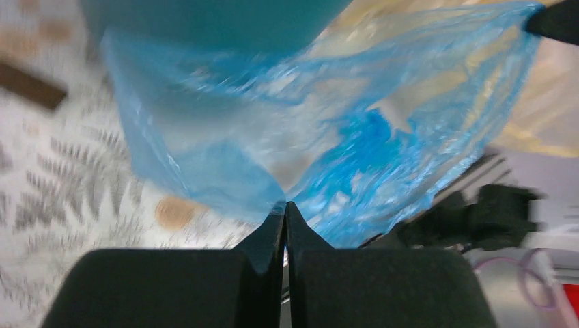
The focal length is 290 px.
3D distance between the point at column 60, row 81 and the point at column 551, row 62: 67.2 cm
nearer of the point at column 142, row 210 and the point at column 503, row 270: The point at column 142, row 210
farther item, the point at column 504, row 169 vs the point at column 76, row 104: The point at column 504, row 169
the point at column 503, row 270–the point at column 76, row 104 distance: 76.5 cm
farther from lens, the point at column 551, row 62 or the point at column 60, row 81: The point at column 551, row 62
